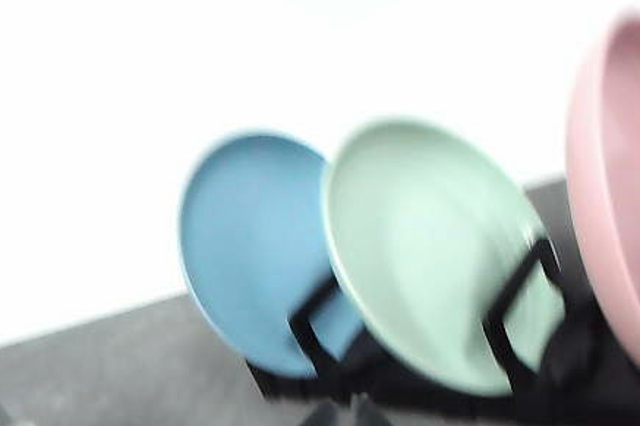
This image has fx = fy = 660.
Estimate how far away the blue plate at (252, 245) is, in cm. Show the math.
Real size ≈ 19.1 cm
Opposite edges: (255, 135), (255, 365)
Apparent size = 365 - 135 = 230 px
Distance from the camera = focal length × real size / apparent size = 660 × 19.1 / 230 = 54.8 cm
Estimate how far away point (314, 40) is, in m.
0.700
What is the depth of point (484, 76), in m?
0.691
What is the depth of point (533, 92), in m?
0.691
